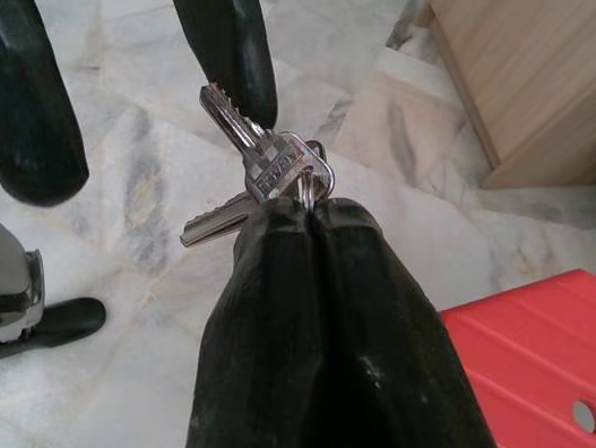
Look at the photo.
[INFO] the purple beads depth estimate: not found
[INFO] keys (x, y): [261, 174]
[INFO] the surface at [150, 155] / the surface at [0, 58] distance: 90.0 cm
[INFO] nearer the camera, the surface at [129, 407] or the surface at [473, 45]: the surface at [129, 407]
